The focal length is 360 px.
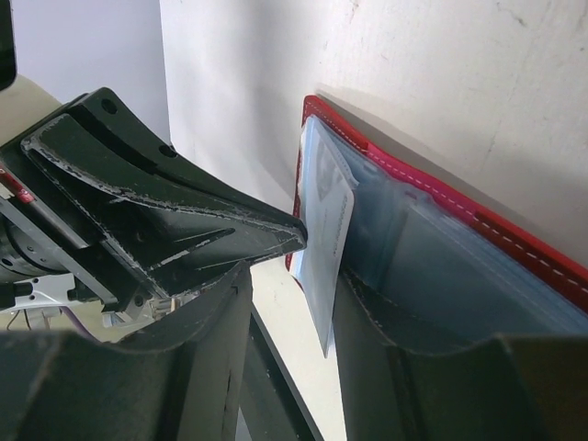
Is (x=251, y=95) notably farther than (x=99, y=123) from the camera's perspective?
Yes

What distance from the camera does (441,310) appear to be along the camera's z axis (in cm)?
10.3

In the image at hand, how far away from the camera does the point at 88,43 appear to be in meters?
0.579

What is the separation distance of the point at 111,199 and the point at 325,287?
105 mm

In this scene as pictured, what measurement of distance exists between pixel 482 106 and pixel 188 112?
42.0 centimetres

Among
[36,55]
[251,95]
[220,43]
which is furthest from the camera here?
[36,55]

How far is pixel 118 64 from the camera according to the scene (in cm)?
61.1

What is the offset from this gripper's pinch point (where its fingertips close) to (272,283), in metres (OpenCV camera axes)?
(-0.015, 0.024, 0.109)

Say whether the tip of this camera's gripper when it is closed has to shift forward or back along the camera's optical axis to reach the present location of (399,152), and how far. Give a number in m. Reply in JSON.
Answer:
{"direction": "back", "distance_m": 0.028}

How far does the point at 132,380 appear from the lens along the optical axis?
0.150 feet

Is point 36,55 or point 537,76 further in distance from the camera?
point 36,55

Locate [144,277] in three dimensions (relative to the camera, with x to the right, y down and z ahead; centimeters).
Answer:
(-7.6, 2.6, 18.0)

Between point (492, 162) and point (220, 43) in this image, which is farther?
point (220, 43)

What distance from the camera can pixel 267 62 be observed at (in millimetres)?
208

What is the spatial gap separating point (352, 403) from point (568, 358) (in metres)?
0.072

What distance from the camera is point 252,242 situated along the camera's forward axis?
17.5 cm

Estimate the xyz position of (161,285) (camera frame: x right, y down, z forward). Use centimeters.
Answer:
(-6.8, 3.1, 18.3)

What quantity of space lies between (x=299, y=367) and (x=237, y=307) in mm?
147

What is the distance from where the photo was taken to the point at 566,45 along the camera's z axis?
0.240 feet

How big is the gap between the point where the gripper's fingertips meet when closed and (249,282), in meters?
0.022

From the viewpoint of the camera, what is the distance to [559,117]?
76mm

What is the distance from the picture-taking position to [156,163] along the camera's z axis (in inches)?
6.54

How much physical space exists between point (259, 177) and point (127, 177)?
10.8 centimetres

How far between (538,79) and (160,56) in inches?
26.81

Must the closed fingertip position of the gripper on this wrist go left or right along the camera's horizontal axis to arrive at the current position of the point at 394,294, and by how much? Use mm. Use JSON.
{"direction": "right", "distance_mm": 35}

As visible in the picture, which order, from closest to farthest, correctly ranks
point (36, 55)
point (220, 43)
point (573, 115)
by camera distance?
point (573, 115), point (220, 43), point (36, 55)

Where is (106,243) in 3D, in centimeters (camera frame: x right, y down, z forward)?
(-9.0, 0.8, 17.0)
